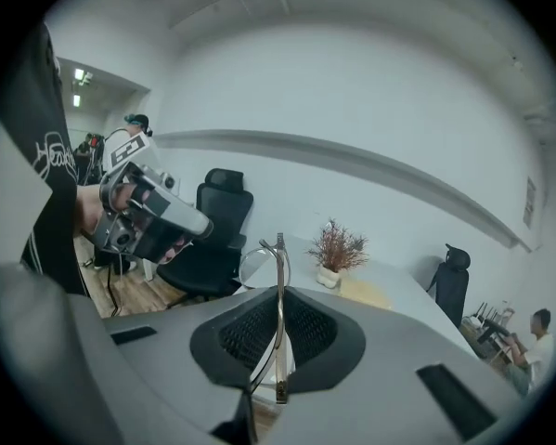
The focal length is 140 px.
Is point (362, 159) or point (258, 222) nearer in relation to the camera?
point (362, 159)

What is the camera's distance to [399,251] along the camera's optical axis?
89.3cm

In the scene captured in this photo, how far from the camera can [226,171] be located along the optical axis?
1.125 m

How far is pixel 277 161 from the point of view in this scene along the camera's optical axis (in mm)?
1071

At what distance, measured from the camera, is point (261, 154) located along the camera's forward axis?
3.609 ft

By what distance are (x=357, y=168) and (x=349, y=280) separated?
0.782 metres

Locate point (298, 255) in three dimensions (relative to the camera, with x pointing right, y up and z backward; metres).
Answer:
(0.121, -0.195, -0.820)

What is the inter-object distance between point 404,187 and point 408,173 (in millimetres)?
115

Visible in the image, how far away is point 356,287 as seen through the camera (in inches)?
19.88

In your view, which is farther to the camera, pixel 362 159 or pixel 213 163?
pixel 213 163

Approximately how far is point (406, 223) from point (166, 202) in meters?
1.314

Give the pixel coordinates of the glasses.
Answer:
[279,263]

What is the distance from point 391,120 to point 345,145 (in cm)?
38.5

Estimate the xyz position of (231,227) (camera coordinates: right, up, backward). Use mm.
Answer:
(-391, -39, -1149)

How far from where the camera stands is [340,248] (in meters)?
0.489

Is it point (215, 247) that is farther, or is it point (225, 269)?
point (215, 247)

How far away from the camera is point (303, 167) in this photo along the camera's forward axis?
3.337 feet

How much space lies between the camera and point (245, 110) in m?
0.930
